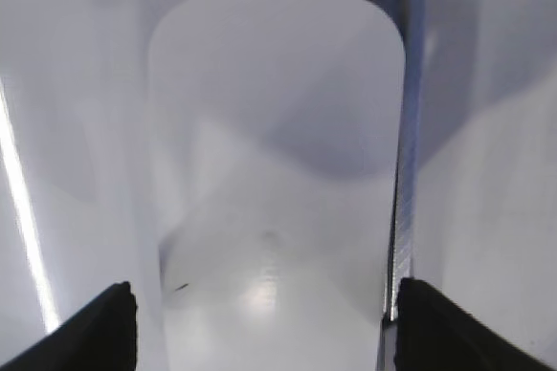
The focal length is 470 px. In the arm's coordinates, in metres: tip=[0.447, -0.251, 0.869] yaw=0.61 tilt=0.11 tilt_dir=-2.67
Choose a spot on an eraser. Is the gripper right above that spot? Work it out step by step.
Eraser: pixel (276, 220)
Spot straight below the gripper: (266, 291)
Error right in the picture ≈ 0.002 m
Error up in the picture ≈ 0.020 m
Picture right, in the arm's axes = (cos(yaw), sin(yaw)) = (cos(0.61), sin(0.61)) = (0.820, 0.573)
Picture up, in the arm's axes = (-sin(yaw), cos(yaw)) = (-0.573, 0.820)
Move = error right × picture right + error up × picture up = 0.002 × (0.820, 0.573) + 0.020 × (-0.573, 0.820) = (-0.010, 0.018) m
Goal = tip + move = (0.447, -0.251) + (-0.010, 0.018) = (0.437, -0.233) m
Length of the move = √((-0.010)² + 0.018²) = 0.021 m
Lined up (within 0.02 m)? 0.021 ≥ 0.02, so no
